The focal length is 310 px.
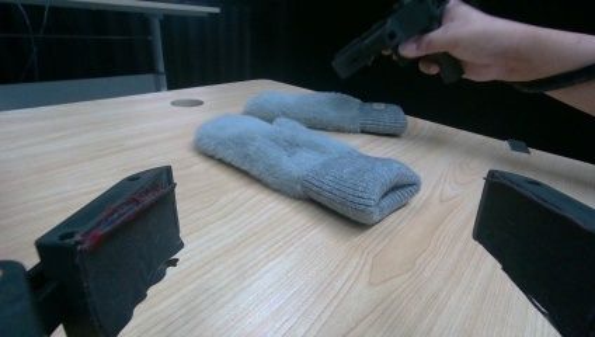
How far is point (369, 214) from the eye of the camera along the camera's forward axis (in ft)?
0.691

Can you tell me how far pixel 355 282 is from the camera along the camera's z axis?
0.174 metres

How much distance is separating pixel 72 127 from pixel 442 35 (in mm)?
427

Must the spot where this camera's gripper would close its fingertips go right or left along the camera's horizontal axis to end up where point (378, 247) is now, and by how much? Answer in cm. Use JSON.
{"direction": "right", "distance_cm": 4.4}

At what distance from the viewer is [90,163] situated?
0.277 m

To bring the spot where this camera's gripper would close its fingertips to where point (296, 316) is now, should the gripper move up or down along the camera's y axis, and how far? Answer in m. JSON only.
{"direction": "down", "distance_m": 0.066}

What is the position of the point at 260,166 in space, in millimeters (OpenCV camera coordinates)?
(-32, -2, 259)

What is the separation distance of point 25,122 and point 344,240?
0.397 metres

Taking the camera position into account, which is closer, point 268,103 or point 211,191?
point 211,191

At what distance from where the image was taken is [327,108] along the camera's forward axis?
40.3 centimetres

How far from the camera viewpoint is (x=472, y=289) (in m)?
0.175

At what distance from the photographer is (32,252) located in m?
0.176

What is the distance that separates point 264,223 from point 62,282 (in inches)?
6.55

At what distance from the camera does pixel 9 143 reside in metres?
0.302

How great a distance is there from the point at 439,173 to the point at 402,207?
92 millimetres

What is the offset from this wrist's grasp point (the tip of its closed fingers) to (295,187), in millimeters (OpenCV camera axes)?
(-11, 8, 133)

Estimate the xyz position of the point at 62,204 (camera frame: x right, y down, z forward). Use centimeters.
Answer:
(-17.1, 2.6, 22.0)

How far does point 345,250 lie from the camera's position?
0.653 ft

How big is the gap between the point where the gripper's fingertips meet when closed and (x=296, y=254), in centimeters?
9.2

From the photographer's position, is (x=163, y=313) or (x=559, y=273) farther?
(x=163, y=313)

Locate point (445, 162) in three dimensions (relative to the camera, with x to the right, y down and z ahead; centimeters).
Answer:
(16.8, -0.8, 34.5)

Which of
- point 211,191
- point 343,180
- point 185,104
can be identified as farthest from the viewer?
point 185,104

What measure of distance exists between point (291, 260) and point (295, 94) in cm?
28.5

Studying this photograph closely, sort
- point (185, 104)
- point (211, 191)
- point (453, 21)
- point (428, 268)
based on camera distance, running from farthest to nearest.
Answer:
point (185, 104) → point (453, 21) → point (211, 191) → point (428, 268)

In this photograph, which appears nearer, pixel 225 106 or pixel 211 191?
pixel 211 191

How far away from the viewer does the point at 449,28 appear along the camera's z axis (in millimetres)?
311

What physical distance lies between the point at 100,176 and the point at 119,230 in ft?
0.781
